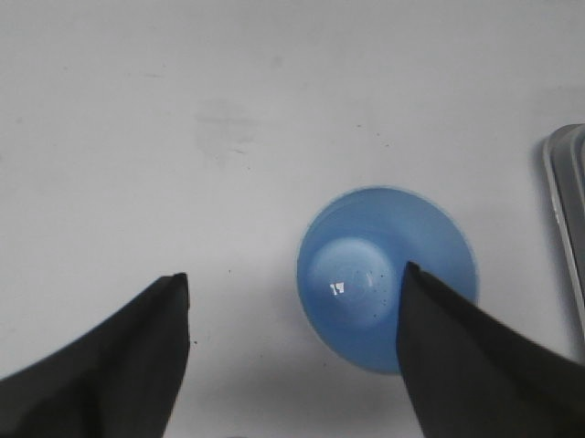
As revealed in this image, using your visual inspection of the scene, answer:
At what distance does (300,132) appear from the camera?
28.5cm

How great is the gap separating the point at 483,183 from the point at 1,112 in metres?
0.301

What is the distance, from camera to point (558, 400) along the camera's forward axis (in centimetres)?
6.2

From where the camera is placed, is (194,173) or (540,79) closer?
(194,173)

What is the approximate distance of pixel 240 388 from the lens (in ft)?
0.806

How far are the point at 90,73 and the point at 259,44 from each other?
0.359 feet

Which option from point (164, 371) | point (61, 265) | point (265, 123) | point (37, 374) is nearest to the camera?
point (37, 374)

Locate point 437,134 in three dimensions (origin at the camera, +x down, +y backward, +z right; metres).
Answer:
(-0.041, -0.290, 0.093)

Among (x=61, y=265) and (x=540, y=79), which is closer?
(x=61, y=265)

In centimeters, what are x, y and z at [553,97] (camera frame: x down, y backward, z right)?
(-6.8, -30.0, 17.3)

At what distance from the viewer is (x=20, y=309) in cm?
24.8

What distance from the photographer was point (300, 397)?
9.69 inches

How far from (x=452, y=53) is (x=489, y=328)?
0.860 ft

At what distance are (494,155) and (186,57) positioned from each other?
208 millimetres

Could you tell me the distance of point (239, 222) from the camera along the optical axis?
26.8cm

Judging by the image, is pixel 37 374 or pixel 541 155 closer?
pixel 37 374

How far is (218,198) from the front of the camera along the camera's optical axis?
10.67 inches

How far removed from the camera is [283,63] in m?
0.296

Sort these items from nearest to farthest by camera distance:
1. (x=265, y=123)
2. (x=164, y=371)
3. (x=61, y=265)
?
1. (x=164, y=371)
2. (x=61, y=265)
3. (x=265, y=123)

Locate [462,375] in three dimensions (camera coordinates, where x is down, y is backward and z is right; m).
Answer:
(0.033, -0.085, 0.032)

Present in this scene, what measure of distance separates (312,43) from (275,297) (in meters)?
0.169

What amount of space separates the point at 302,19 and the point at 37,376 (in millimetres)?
284

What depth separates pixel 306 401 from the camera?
0.807 ft
